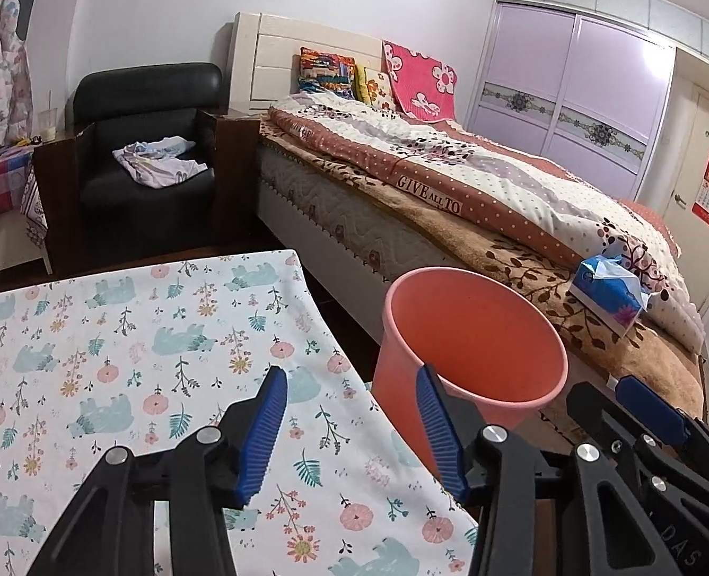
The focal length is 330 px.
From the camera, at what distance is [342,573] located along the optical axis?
14.7 centimetres

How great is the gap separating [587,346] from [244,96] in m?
1.835

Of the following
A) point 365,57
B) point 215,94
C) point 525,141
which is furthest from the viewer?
point 525,141

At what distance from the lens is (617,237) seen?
471 mm

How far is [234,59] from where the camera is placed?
4.403 ft

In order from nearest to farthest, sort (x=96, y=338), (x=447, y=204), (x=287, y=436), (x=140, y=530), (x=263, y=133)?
(x=140, y=530), (x=287, y=436), (x=96, y=338), (x=447, y=204), (x=263, y=133)

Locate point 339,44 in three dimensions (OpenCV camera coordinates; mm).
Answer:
(-90, -1499, 1608)

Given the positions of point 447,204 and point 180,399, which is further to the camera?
point 447,204

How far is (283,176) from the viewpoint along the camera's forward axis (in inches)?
44.24

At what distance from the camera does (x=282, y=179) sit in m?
1.128

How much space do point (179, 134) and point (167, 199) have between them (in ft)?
1.654

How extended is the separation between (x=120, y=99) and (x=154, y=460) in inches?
68.38

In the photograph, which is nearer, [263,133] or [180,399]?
[180,399]

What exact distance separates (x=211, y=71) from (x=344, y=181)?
1.235m

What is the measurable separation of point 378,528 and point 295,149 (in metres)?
1.074

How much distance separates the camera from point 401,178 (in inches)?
29.68

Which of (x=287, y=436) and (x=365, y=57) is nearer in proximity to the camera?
(x=287, y=436)

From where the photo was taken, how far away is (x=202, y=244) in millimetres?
1256

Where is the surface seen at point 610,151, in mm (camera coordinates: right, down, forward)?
(1982, -1066, 1792)

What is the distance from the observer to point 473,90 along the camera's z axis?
2.591 meters

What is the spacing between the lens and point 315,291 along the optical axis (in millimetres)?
1195

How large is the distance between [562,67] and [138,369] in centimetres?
319.2

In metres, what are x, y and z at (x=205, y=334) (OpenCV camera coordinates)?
(-0.146, 0.045, 0.296)
